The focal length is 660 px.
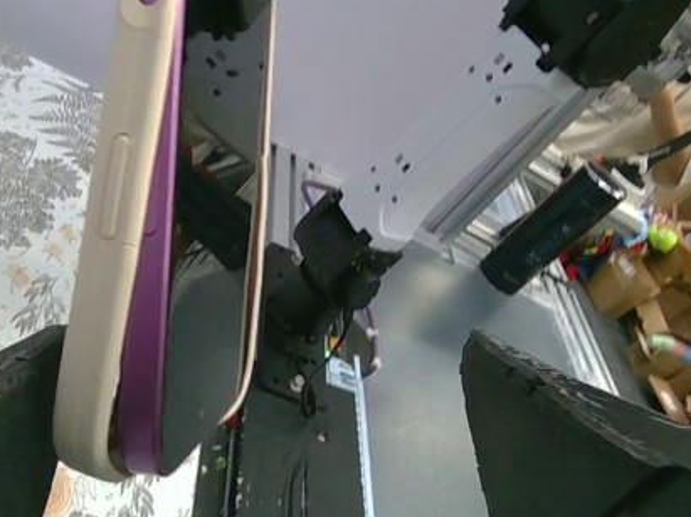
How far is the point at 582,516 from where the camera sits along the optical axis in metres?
0.094

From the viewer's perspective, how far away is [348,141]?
35.34 inches

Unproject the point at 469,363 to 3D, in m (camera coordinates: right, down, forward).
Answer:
(0.026, 0.023, 0.145)

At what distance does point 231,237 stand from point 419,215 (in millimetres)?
410

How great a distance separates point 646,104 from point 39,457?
1.436 m

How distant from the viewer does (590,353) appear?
1.014m

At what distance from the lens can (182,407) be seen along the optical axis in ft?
0.413

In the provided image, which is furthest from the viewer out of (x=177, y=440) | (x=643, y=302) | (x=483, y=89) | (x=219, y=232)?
(x=643, y=302)

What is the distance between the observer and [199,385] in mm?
137

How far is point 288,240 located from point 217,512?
34.7 cm

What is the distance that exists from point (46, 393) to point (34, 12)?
75.9 centimetres

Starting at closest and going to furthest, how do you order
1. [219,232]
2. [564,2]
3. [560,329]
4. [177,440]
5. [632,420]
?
[632,420] < [177,440] < [219,232] < [564,2] < [560,329]

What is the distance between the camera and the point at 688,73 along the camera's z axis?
1.063 meters

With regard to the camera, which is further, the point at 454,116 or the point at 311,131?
the point at 311,131

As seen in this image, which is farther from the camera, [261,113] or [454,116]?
[454,116]

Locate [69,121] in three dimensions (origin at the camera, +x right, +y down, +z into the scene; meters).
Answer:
(-0.294, -0.147, 0.671)

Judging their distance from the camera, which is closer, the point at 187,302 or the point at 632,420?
the point at 632,420

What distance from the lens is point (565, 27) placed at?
0.461 metres

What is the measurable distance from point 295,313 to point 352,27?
0.370 meters

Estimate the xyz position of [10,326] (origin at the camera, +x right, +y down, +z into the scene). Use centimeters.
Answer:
(-25.4, 5.2, 47.2)

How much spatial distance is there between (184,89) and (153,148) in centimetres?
2.1

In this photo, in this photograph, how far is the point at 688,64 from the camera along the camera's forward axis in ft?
3.454

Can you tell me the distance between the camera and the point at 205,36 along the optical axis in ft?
0.412
